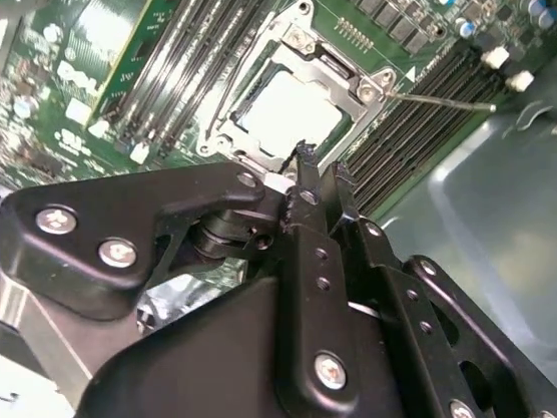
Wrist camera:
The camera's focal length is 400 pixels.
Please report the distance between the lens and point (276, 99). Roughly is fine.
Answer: 21 cm
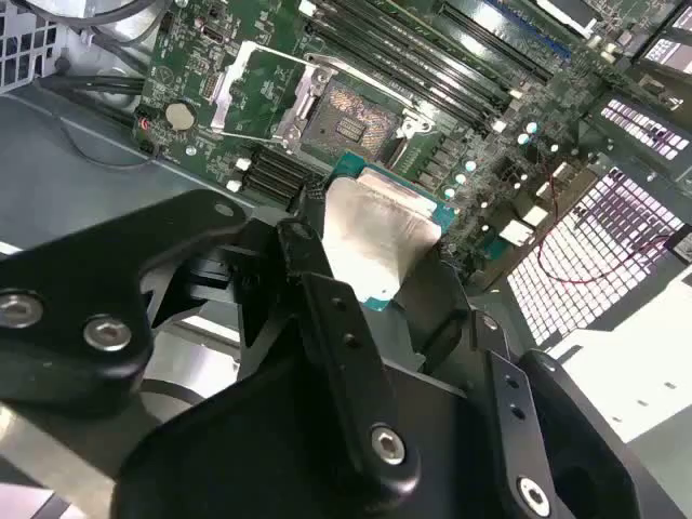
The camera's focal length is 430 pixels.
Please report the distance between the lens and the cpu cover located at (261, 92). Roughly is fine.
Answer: 30 cm
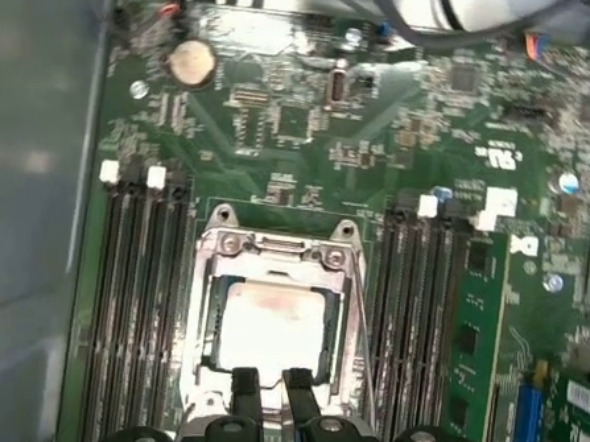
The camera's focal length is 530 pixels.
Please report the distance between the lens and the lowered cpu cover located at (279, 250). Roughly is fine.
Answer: 23 cm
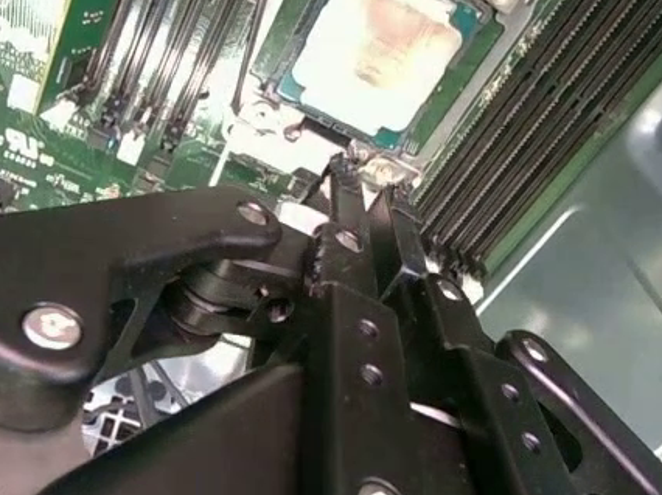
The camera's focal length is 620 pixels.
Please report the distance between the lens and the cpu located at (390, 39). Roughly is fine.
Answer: 19 cm
